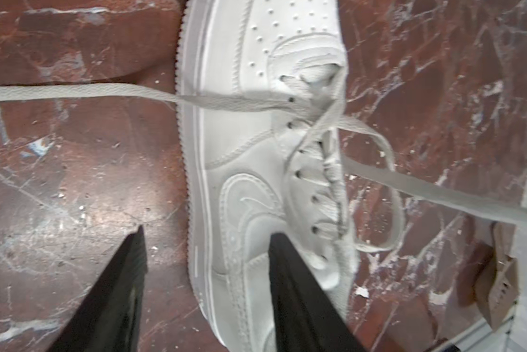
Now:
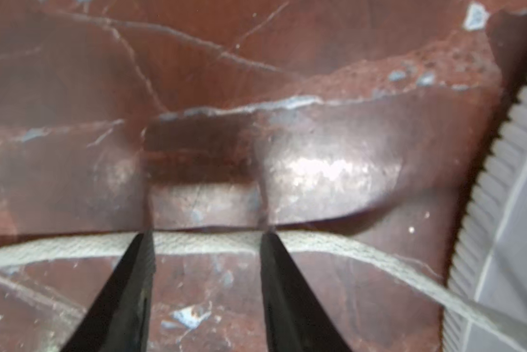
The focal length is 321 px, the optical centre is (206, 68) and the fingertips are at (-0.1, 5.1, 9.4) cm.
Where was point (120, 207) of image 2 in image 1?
out of view
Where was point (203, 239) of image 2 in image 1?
[49, 88]
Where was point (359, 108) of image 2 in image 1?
[125, 15]
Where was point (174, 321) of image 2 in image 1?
[30, 151]
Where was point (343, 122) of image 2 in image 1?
[118, 21]
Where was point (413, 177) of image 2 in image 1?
[153, 52]
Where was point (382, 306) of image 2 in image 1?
[152, 133]
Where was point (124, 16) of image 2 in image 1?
out of view
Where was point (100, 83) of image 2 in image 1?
out of view
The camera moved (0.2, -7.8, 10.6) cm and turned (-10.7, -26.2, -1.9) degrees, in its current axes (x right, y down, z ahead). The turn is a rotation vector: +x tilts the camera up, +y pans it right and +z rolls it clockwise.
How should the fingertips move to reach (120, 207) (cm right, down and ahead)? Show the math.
In image 1: out of view, so can't triangulate
Depth ≈ 9.6 cm
Right of the camera ≈ -2.6 cm
Down from the camera ≈ 3.8 cm
Offset = (right, down, depth) - fingertips = (-2.6, 3.8, 9.6) - (-0.1, 5.1, 9.4) = (-2.5, -1.3, 0.2) cm
Is that point where the fingertips would close? maybe
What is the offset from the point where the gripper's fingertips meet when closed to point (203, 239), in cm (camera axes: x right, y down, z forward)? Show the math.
In image 1: (49, 88)
Lens distortion: small
Corrected for the turn = (49, 88) rotated by (10.7, 26.2, 1.9) degrees = (207, 25)
Disparity in y = 25 - 239 = -214 px
Pixels from centre = 25 - 68 = -43 px
Depth = (focal length * move down - pixels from centre * move ahead) / disparity = (321 * (-7.8) - (-43) * 10.6) / (-214) = (-2503.8 - (-455.8)) / (-214) = -2048 / (-214) = 9.6 cm
Right of the camera ≈ -0.1 cm
Down from the camera ≈ 4.7 cm
Offset = (right, down, depth) - fingertips = (-0.1, 4.7, 9.6) - (-0.1, 5.1, 9.4) = (0.0, -0.4, 0.2) cm
Is that point where the fingertips would close? yes
